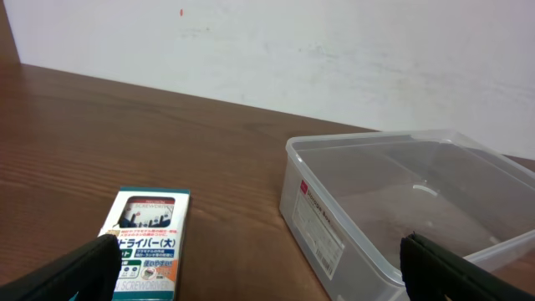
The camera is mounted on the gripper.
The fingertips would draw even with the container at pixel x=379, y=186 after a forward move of 287 mm.
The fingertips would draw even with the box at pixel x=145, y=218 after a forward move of 147 mm.
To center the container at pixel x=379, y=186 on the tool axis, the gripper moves 174 mm to the right and 166 mm down.
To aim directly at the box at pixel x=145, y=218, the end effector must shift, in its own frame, down.
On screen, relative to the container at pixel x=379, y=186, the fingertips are lower.
